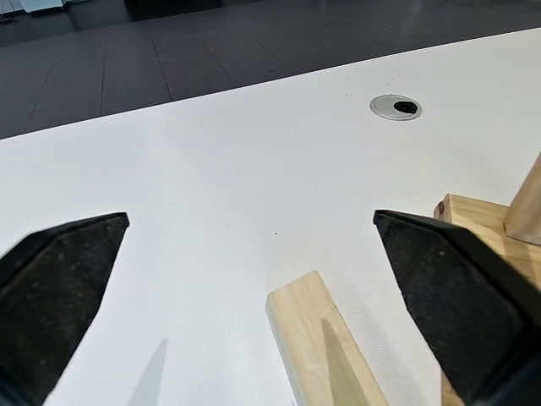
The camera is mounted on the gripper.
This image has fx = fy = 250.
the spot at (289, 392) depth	15.4 centimetres
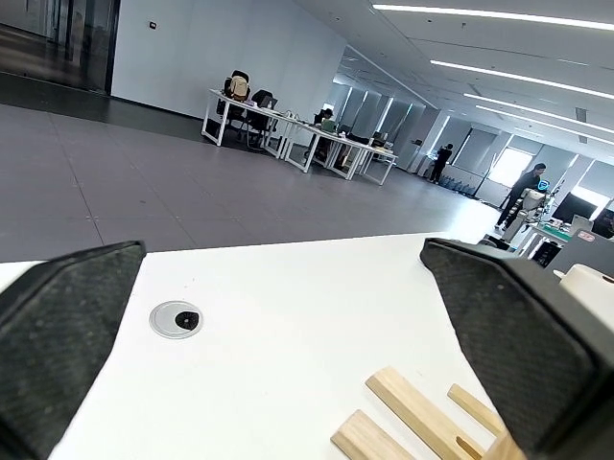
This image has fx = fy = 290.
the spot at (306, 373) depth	35.2 centimetres
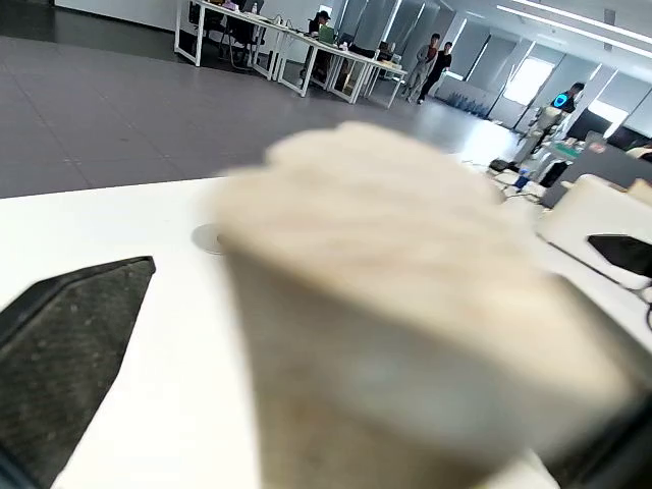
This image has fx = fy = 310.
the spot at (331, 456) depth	6.7 centimetres
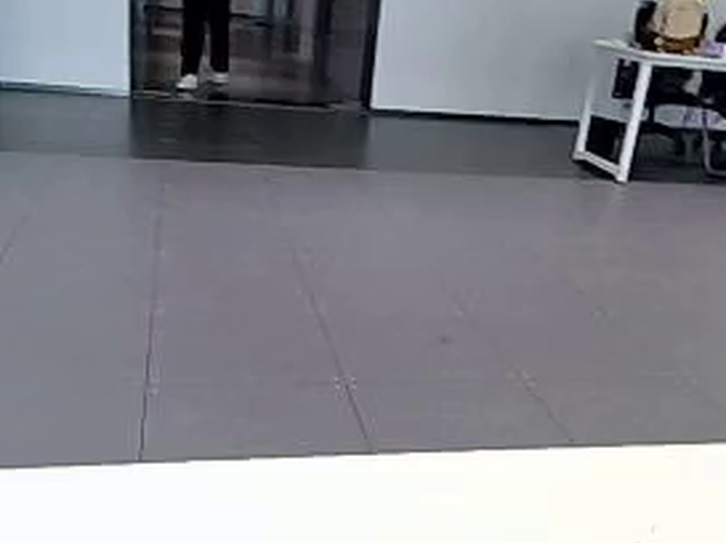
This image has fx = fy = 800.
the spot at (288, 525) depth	41.3 centimetres
